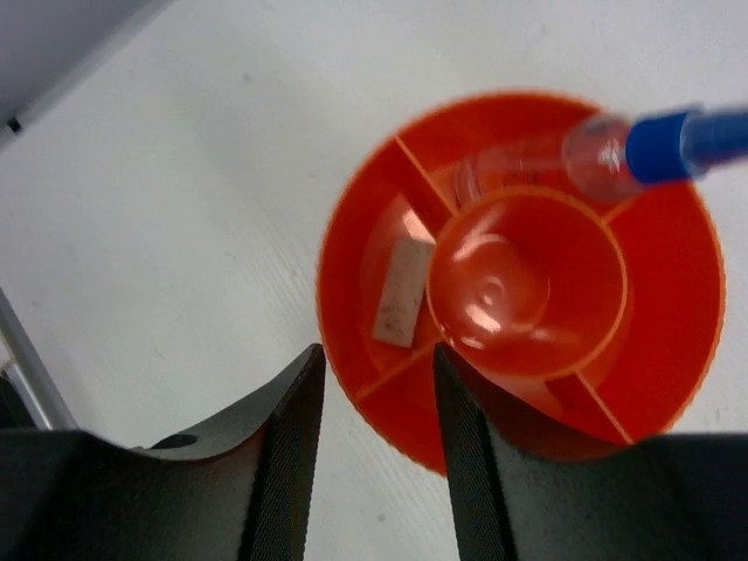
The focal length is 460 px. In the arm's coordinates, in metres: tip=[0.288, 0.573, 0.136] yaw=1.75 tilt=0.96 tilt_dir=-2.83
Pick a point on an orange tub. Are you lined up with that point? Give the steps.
Orange tub: pixel (684, 304)
Spot straight below the gripper: (408, 335)
Offset right in the picture: about 0.106 m
Offset up in the picture: about 0.013 m
Picture right, in the arm's axes = (cos(yaw), sin(yaw)) = (cos(1.75), sin(1.75)) = (-0.178, 0.984)
Picture up, in the arm's axes = (-sin(yaw), cos(yaw)) = (-0.984, -0.178)
Move = offset right * picture right + offset up * picture up = 0.106 * (-0.178, 0.984) + 0.013 * (-0.984, -0.178) = (-0.032, 0.102) m
New position = tip + move = (0.288, 0.573) + (-0.032, 0.102) = (0.256, 0.675) m
Length of the move = sqrt((-0.032)^2 + 0.102^2) = 0.107 m
Lined up (within 0.02 m)? 0.107 >= 0.02, so no
